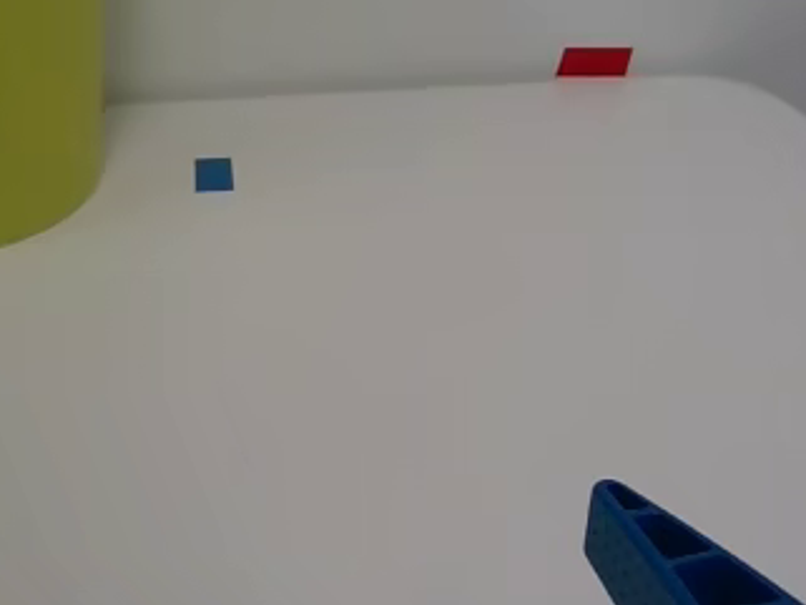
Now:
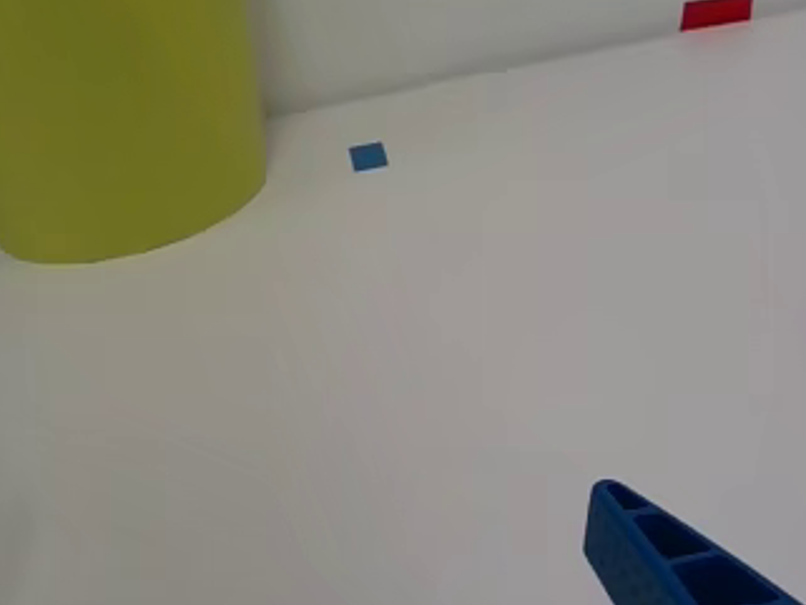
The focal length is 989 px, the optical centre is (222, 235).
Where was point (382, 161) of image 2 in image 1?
[229, 184]
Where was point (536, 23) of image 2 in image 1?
[412, 45]
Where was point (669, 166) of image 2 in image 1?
[526, 243]
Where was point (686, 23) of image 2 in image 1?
[563, 70]
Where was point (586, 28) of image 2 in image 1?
[462, 58]
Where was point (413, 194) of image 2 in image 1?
[257, 231]
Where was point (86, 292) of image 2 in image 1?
out of view
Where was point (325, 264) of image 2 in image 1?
[148, 310]
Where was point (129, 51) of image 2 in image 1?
out of view
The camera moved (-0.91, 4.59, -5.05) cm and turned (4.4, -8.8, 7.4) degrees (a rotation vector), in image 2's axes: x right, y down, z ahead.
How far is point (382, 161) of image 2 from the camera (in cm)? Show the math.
Same point in image 1: (229, 184)
Lens distortion: small
With the camera's turn undone = (229, 184) rotated by (-4.4, 8.8, -7.4) degrees = (380, 249)
Shift in y = 249 - 161 = 88 px
Pixels from centre = 249 - 235 = 14 px
Depth = (focal length × move down - pixels from centre × move ahead) / shift = (989 × 4.59 - 14 × (-5.05)) / 88 = (4539.51 - (-70.7)) / 88 = 4610.21 / 88 = 52.4 cm
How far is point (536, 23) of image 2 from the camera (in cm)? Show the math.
Same point in image 1: (412, 45)
Lens distortion: small
With the camera's turn undone = (412, 45) rotated by (-4.4, 8.8, -7.4) degrees = (549, 83)
Shift in y = 83 - 23 = 60 px
Pixels from centre = 83 - 235 = -152 px
Depth = (focal length × move down - pixels from centre × move ahead) / shift = (989 × 4.59 - (-152) × (-5.05)) / 60 = (4539.51 - 767.6) / 60 = 3771.91 / 60 = 62.9 cm
